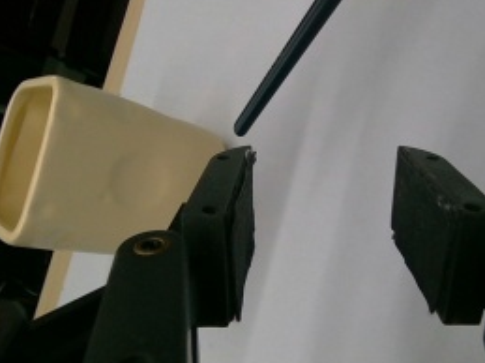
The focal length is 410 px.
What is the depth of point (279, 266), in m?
0.226
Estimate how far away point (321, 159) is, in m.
0.223
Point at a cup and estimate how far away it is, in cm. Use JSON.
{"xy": [100, 161], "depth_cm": 19.8}
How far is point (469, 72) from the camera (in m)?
0.180
